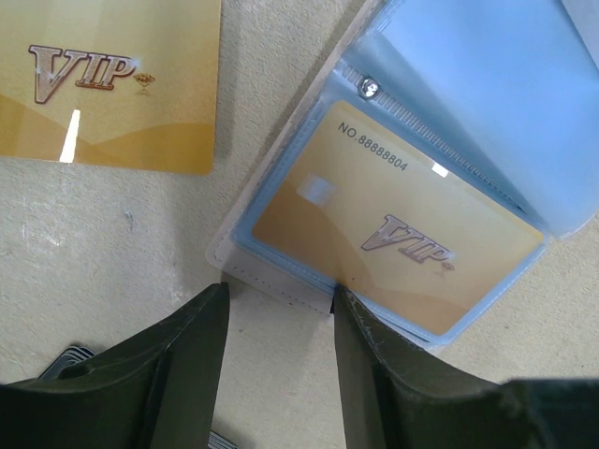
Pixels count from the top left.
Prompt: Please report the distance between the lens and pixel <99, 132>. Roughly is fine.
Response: Approx. 12 cm

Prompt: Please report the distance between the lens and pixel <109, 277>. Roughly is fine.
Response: Approx. 15 cm

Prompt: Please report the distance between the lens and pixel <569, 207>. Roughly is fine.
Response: Approx. 13 cm

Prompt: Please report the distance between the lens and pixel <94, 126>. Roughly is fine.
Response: Approx. 12 cm

